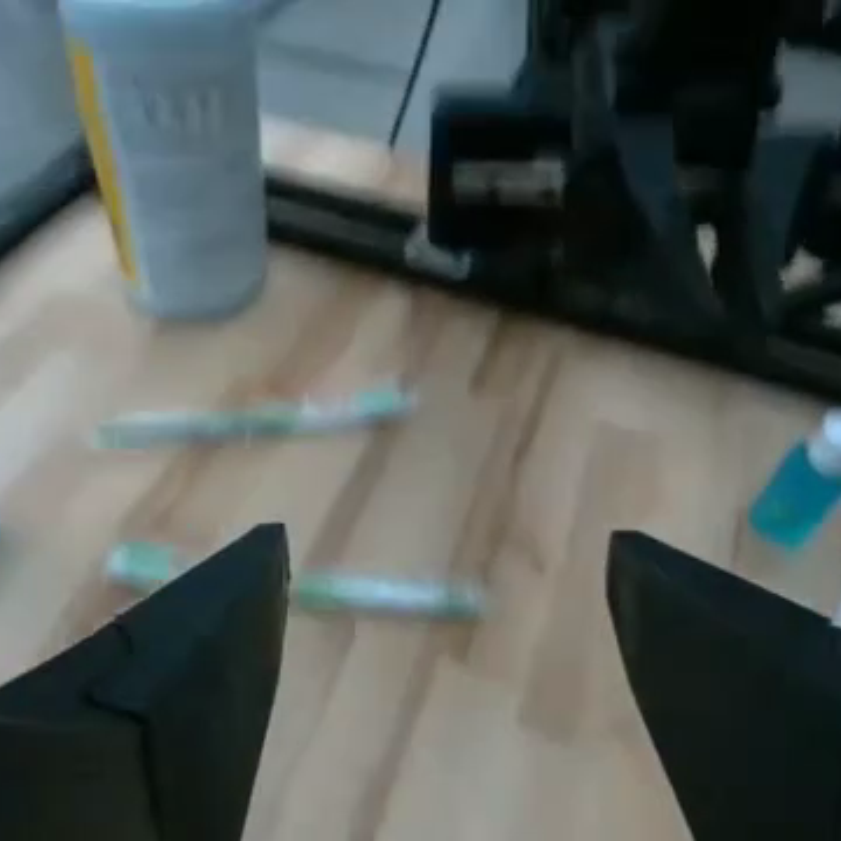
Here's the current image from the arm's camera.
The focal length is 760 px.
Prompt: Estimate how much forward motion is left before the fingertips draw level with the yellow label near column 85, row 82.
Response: 14.5 in

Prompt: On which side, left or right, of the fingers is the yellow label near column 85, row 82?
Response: Left

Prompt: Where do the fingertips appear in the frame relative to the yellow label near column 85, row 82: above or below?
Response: Below

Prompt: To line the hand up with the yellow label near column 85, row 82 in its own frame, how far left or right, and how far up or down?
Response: Left by 7.0 in; up by 3.7 in

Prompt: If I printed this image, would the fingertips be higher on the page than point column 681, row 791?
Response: Yes

